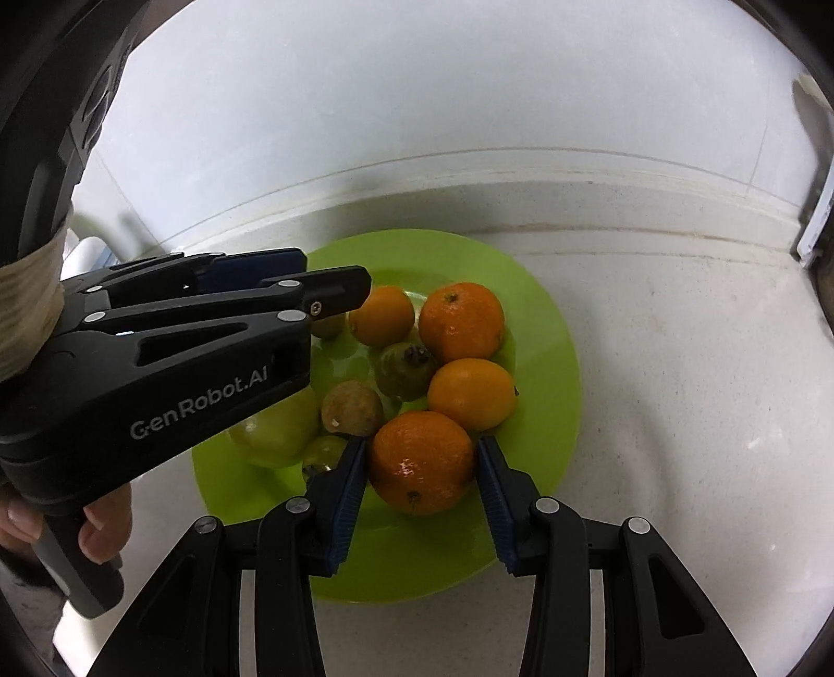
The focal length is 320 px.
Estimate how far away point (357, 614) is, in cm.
11.1
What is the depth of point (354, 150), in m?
0.185
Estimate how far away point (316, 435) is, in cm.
13.8
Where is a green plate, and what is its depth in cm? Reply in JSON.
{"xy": [401, 555], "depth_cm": 11.3}
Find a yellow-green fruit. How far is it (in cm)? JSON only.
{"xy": [273, 438], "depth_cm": 12.4}
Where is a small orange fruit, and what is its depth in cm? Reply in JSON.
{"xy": [421, 466], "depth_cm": 10.0}
